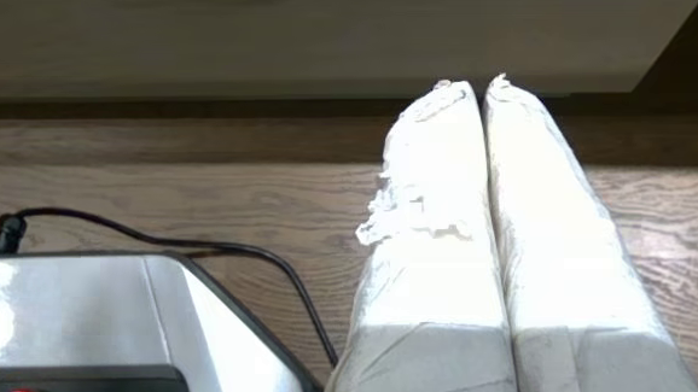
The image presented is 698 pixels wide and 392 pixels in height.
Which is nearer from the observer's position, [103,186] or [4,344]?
[4,344]

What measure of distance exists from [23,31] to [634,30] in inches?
20.63

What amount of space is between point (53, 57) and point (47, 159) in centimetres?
22.4

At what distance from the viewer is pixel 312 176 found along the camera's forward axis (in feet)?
2.974

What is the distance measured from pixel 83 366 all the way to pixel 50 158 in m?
0.383

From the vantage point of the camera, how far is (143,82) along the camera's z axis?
2.678 feet

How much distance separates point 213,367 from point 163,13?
28.5cm

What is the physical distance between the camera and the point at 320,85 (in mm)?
815

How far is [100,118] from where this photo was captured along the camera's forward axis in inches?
37.15

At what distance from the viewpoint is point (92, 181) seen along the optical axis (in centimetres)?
93.2

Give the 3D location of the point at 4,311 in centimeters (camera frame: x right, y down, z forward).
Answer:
(-27.3, 9.3, 65.3)

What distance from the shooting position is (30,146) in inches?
37.30

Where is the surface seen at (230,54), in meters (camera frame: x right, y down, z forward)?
(-0.108, -0.131, 0.731)

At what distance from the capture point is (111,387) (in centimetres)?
63.6

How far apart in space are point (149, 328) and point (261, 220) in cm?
28.4

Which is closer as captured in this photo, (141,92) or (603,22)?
(603,22)

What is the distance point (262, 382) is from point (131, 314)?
11.8 centimetres

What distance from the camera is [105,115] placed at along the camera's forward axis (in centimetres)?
94.3

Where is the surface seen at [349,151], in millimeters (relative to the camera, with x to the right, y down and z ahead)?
(4, -51, 907)

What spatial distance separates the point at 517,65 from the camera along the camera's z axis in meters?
0.733

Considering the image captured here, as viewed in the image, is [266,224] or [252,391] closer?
[252,391]
